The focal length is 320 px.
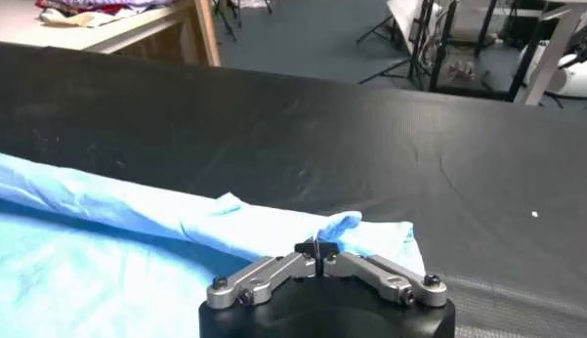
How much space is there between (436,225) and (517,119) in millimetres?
264

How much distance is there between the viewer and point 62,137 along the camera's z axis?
0.445m

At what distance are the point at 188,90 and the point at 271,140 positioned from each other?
21.2 centimetres

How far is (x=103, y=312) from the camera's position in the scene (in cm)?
24.7

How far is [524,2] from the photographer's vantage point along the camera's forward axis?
3017mm

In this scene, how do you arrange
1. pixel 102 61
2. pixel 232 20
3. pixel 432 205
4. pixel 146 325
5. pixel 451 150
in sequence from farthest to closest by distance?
pixel 232 20, pixel 102 61, pixel 451 150, pixel 432 205, pixel 146 325

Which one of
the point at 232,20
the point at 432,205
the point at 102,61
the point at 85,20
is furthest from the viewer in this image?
the point at 232,20

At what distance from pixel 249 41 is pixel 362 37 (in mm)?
1139

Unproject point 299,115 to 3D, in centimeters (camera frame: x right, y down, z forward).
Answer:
(0.9, -7.8, 47.5)

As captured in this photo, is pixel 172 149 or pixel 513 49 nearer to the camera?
pixel 172 149

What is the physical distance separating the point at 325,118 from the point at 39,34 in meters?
0.816

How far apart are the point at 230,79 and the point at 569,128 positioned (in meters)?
0.525

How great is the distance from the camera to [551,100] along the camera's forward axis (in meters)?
2.159

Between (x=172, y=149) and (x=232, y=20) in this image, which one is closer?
(x=172, y=149)

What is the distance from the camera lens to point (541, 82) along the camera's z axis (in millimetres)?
1345

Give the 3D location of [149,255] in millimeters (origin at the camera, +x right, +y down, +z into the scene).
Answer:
(-127, 77, 287)

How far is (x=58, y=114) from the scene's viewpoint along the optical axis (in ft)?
1.618

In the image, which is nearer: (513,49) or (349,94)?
(349,94)

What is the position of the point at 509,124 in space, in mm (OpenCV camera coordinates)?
(305, -63, 446)

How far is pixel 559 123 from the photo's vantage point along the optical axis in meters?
0.444

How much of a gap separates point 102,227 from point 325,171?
0.238 meters

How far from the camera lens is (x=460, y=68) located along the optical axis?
247.3 cm

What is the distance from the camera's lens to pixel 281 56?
293.5 cm
